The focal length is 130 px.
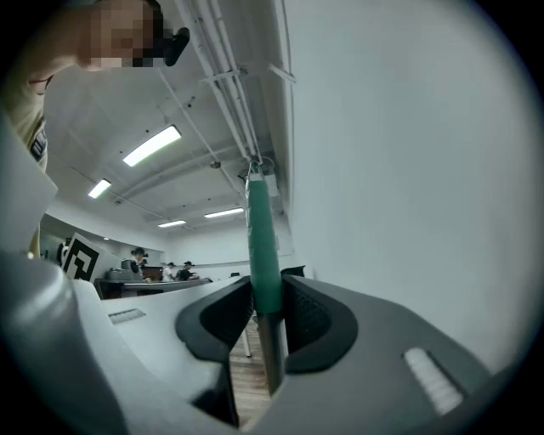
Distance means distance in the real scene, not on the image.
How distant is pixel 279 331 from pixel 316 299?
54mm

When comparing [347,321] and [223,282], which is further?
[223,282]

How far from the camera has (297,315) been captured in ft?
0.248

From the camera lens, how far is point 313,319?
61 millimetres

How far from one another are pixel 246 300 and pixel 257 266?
1.13 inches

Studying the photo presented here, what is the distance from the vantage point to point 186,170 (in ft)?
8.023

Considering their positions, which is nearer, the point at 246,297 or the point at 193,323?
the point at 193,323

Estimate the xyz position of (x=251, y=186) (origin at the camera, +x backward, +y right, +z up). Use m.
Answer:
(-0.110, -0.017, 0.024)

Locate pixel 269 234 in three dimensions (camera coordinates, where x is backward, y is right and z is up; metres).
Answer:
(-0.102, -0.001, -0.016)

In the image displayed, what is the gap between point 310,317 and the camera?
0.063 meters

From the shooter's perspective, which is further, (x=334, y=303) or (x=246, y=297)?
(x=246, y=297)

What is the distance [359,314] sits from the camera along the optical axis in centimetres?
4.5

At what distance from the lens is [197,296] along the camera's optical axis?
64 millimetres

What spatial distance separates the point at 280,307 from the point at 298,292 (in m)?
0.027

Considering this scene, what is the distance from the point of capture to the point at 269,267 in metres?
0.096

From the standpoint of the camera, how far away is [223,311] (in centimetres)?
6.5

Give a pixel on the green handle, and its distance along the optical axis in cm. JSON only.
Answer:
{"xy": [259, 245], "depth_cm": 9.9}
